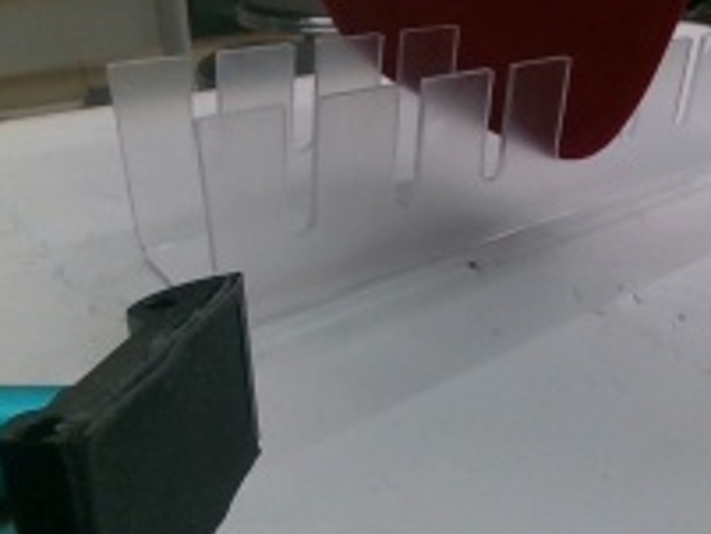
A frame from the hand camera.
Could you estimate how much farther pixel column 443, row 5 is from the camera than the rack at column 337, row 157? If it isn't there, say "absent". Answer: Roughly 50 mm.
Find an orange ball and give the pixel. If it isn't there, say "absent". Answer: absent
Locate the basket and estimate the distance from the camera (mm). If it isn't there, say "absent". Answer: absent
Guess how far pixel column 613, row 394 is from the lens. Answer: Roughly 210 mm.
